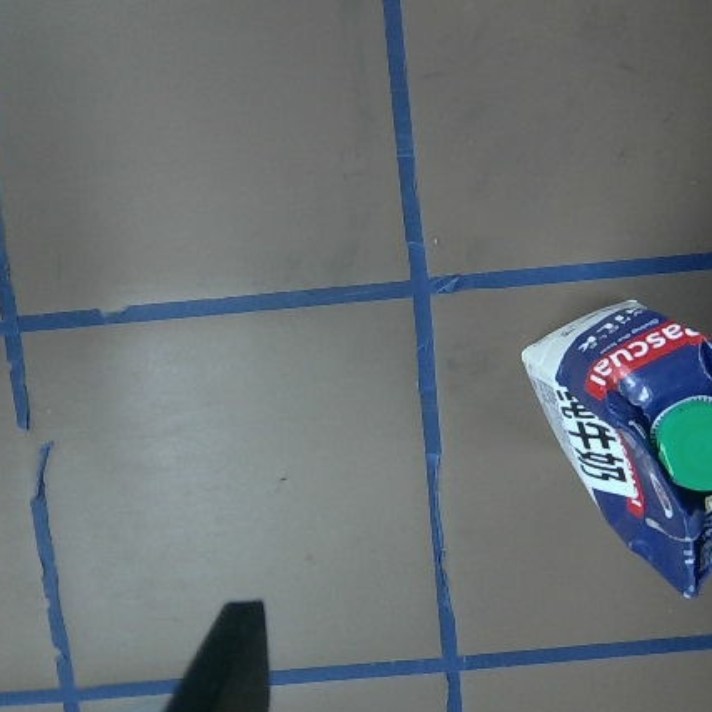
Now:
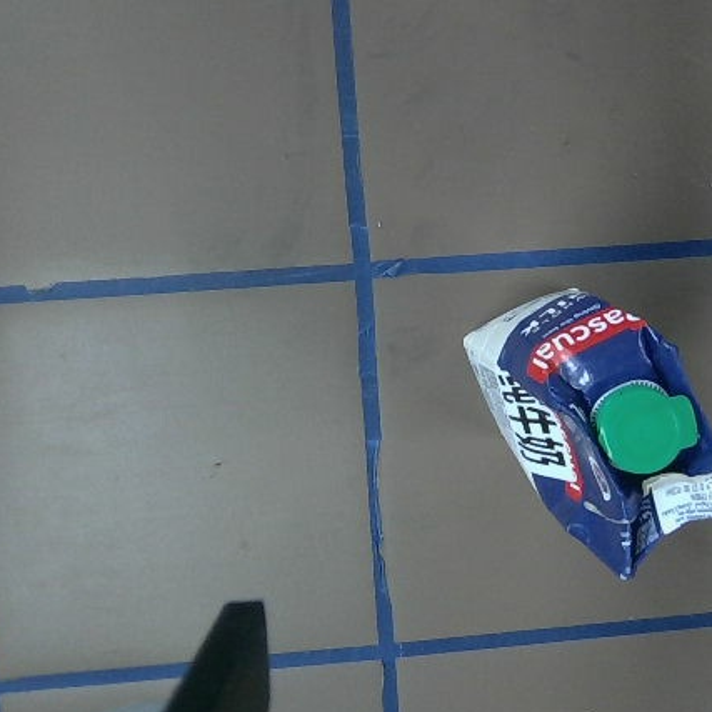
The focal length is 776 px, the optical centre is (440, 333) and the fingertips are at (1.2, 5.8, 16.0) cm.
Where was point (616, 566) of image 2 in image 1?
[679, 584]
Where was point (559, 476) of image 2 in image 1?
[620, 491]
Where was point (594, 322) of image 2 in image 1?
[652, 337]
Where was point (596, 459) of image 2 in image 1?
[657, 475]
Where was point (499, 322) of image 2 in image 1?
[557, 336]
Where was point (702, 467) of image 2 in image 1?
out of view
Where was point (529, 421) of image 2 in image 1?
[589, 436]
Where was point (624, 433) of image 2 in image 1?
[685, 450]
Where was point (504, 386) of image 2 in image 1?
[562, 401]
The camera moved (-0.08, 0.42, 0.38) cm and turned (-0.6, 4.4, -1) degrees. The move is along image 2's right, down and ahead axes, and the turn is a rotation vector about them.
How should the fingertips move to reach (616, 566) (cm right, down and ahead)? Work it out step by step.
In image 1: (679, 584)
Lens distortion: small
With the camera's turn undone = (679, 584) rotated by (0.6, -4.4, 1) degrees = (610, 574)
Parallax in y = 574 - 566 = 8 px, too small to triangulate
Depth ≈ 28.2 cm
Right of the camera = (x - centre x) × depth / focal length = (616 - 440) × 28.2 / 776 = 6.4 cm
Down from the camera = (y - centre y) × depth / focal length = (566 - 333) × 28.2 / 776 = 8.5 cm
Offset = (right, down, depth) - fingertips = (6.4, 8.5, 28.2) - (1.2, 5.8, 16.0) = (5.2, 2.7, 12.2) cm
If I closed now, would that point be between the fingertips? no
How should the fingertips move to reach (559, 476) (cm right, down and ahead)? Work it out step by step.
In image 1: (620, 491)
Lens distortion: small
With the camera's turn undone = (620, 491) rotated by (0.6, -4.4, 1) degrees = (555, 483)
Parallax in y = 483 - 476 = 7 px, too small to triangulate
Depth ≈ 34.1 cm
Right of the camera = (x - centre x) × depth / focal length = (559 - 440) × 34.1 / 776 = 5.2 cm
Down from the camera = (y - centre y) × depth / focal length = (476 - 333) × 34.1 / 776 = 6.3 cm
Offset = (right, down, depth) - fingertips = (5.2, 6.3, 34.1) - (1.2, 5.8, 16.0) = (4.0, 0.5, 18.1) cm
If I closed now, would that point be between the fingertips? no
